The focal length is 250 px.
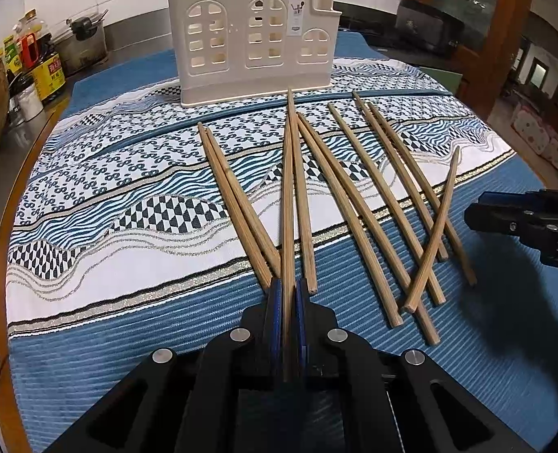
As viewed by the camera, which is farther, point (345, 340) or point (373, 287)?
point (373, 287)

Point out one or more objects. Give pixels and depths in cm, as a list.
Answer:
- patterned blue-and-white cloth (124, 187): 17.8 cm
- cream plastic utensil holder (254, 45): 21.4 cm

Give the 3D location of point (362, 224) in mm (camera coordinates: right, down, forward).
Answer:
(57, -1, 167)

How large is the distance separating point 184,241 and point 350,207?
0.374ft

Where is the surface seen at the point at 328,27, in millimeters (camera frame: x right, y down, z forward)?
(56, -233, 222)

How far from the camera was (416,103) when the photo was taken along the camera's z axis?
0.295 metres

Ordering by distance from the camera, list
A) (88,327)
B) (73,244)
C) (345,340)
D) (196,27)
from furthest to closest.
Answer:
(196,27) > (73,244) > (88,327) > (345,340)

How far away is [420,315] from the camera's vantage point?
0.126 meters

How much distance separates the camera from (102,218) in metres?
0.160

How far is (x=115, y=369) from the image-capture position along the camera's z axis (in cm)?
10.2

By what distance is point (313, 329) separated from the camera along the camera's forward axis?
0.272 ft

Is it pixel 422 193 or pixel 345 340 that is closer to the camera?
pixel 345 340

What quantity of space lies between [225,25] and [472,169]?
12.22 inches

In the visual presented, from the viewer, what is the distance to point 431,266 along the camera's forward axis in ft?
0.457

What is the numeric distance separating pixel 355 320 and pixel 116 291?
145 mm

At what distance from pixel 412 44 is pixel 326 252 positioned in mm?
1177

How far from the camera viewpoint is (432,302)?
134 millimetres

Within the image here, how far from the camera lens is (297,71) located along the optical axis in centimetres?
25.8
